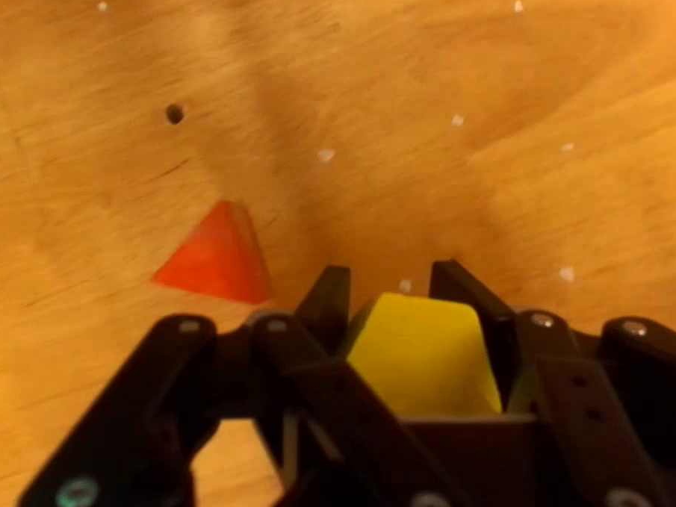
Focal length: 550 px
[request] Tell me the distance between the camera and the spot at (308, 125). Roughly is fine.
[reply] 262 mm
[request] Please tell me the depth of the yellow block at (423, 362) as seen from the camera. Roughly is fine.
[reply] 131 mm
[request] I'd like the distance from the camera to the spot at (134, 58). Roughly is fine.
[reply] 263 mm
